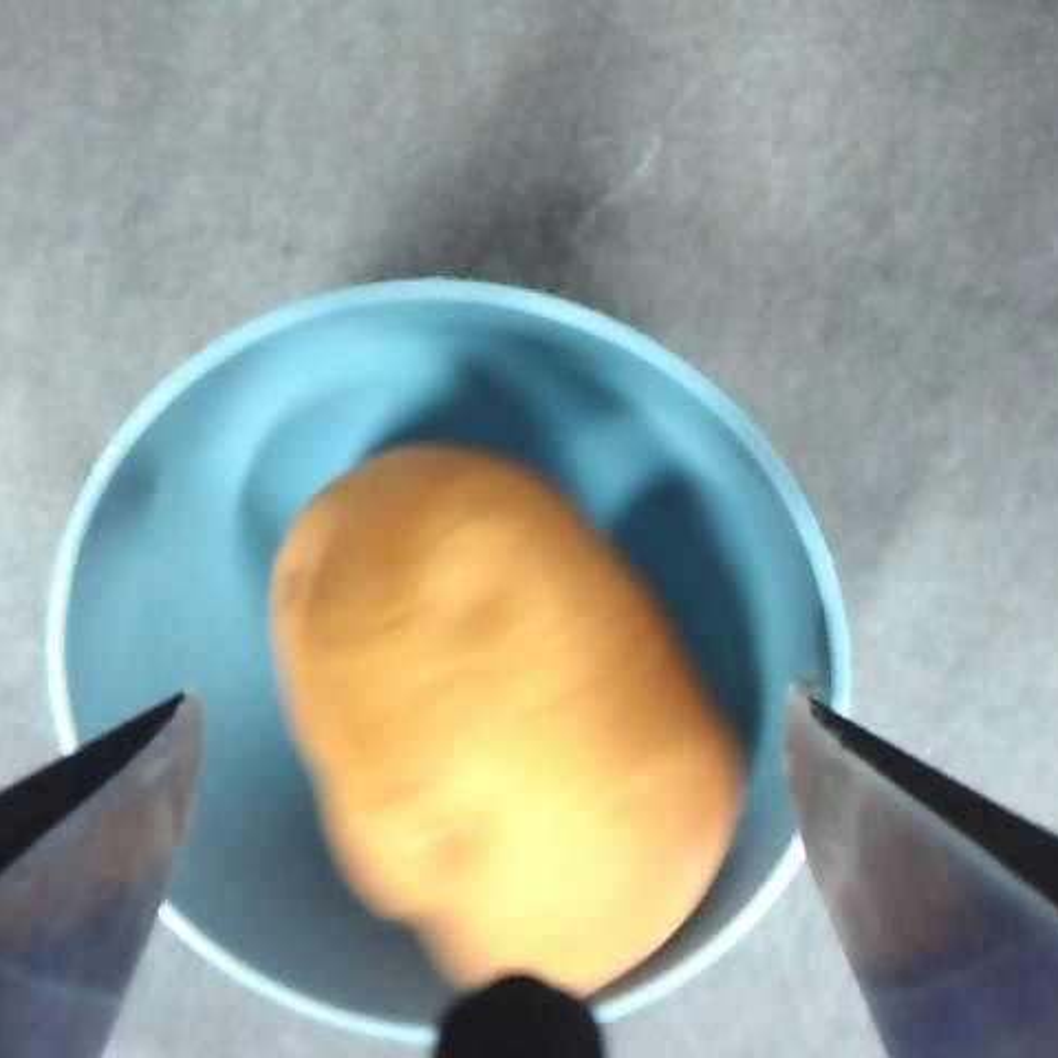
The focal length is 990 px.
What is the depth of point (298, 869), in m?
0.181
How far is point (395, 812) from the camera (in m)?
0.151
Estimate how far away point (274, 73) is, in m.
0.189
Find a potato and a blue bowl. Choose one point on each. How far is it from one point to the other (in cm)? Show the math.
Potato: pixel (525, 765), depth ≈ 15.2 cm
Blue bowl: pixel (340, 375), depth ≈ 16.9 cm
Gap in the image plane ≈ 7.0 cm
Depth gap = 16.9 - 15.2 = 1.7 cm
Distance = √(gap in the image plane² + depth gap²) = √(7.0² + 1.7²) = 7.2 cm
